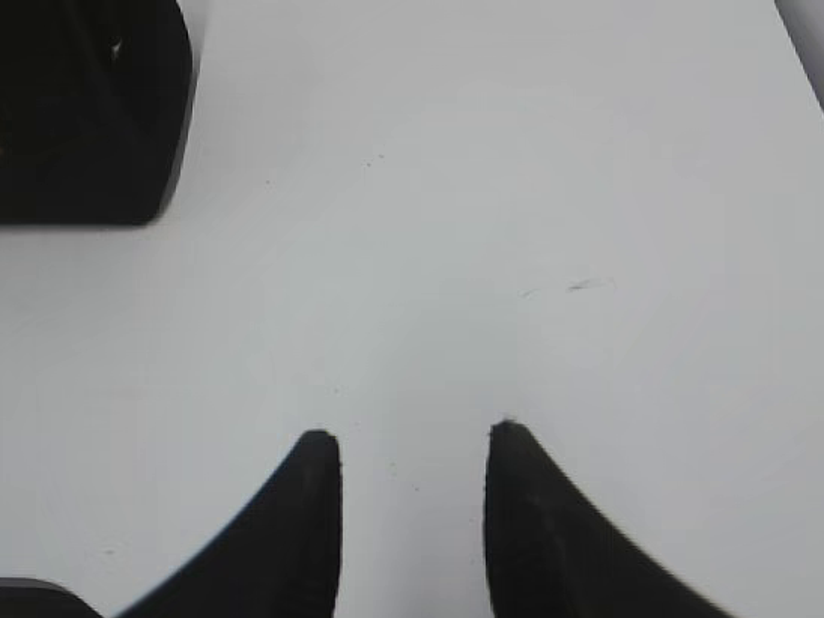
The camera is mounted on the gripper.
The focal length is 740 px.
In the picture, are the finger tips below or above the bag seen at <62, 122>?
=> Below.
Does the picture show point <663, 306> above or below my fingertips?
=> Above.
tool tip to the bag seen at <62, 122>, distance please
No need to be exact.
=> 33 centimeters.
